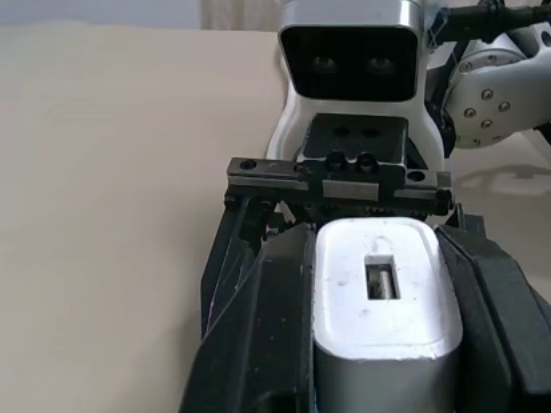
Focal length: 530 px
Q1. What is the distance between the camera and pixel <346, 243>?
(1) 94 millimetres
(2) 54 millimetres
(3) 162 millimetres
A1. 1

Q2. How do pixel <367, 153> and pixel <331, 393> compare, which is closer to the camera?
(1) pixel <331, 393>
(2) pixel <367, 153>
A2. 1

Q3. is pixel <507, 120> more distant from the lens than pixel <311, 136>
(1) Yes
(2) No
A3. 1

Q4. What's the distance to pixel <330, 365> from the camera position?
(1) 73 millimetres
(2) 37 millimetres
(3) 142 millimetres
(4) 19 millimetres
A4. 1

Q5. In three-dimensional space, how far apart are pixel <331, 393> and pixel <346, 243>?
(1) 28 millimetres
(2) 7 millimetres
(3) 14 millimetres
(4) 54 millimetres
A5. 1

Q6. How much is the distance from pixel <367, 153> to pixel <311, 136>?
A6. 21 millimetres.

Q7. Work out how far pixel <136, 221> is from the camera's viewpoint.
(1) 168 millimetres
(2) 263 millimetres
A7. 2

